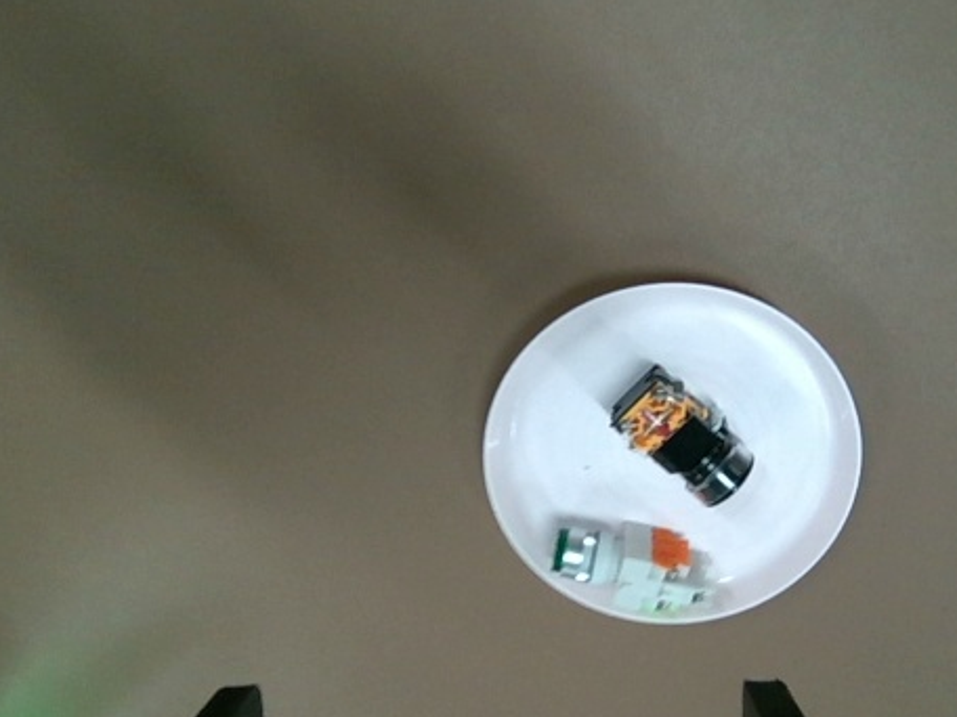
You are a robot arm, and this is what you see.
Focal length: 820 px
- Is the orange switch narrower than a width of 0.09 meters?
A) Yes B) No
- A) Yes
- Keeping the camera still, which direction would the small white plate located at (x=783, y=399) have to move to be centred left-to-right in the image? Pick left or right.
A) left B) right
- A) left
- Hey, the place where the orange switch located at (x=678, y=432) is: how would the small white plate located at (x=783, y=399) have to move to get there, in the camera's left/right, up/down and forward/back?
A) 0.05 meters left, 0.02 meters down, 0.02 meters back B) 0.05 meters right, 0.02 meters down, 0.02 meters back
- A) 0.05 meters left, 0.02 meters down, 0.02 meters back
